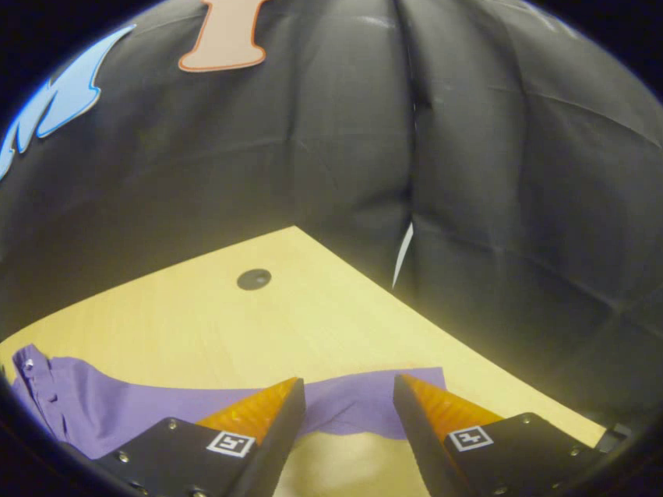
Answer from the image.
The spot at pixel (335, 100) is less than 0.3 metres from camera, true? No.
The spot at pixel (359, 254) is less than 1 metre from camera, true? Yes.
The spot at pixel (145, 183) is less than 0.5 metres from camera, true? Yes.
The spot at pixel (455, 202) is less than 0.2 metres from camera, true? No.
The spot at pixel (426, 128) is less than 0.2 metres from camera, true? No.
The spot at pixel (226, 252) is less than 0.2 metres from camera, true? No.
